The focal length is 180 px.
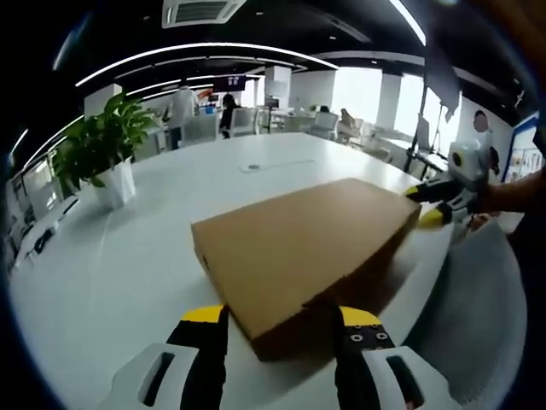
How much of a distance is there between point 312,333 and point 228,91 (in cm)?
340.8

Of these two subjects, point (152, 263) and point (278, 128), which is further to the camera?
point (278, 128)

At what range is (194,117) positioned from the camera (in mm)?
1584

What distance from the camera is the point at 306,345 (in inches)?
6.92

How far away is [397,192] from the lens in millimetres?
526

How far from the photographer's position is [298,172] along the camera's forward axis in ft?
1.876

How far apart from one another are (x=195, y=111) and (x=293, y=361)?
2.902 metres

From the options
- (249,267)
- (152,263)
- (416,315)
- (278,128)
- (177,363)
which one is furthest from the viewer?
(278,128)

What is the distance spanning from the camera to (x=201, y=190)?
453 mm

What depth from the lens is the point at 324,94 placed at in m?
4.240

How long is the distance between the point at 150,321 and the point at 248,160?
2.025ft

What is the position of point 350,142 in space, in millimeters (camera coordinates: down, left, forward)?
(-2091, -1716, 4021)

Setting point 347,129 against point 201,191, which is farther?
point 347,129

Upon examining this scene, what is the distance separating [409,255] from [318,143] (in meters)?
0.882

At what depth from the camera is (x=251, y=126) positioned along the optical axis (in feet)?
7.711

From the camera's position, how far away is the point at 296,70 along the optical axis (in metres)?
4.364

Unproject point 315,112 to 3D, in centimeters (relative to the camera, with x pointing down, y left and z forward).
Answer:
(-233.8, -67.9, 319.9)

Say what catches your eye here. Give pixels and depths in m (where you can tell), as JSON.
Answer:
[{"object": "potted plant", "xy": [107, 150]}, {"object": "shoe box", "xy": [303, 248], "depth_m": 0.146}, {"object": "tabletop", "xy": [128, 256], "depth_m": 0.250}]
